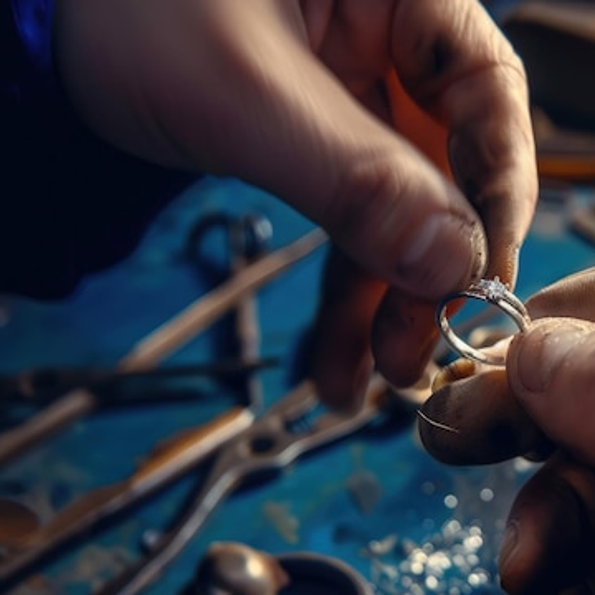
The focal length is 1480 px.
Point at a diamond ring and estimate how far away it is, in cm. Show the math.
Position in the image: (491, 298)
Edge pixels: (447, 341), (513, 293)
Apparent size = sqrt((513 - 447)**2 + (341 - 293)**2) = 82 px
Real size ~ 1.8 cm
Distance = focal length * real size / apparent size = 1480 * 1.8 / 82 = 32.5 cm
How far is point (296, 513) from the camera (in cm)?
41.3
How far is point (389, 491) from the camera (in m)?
0.420
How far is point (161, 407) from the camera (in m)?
0.448
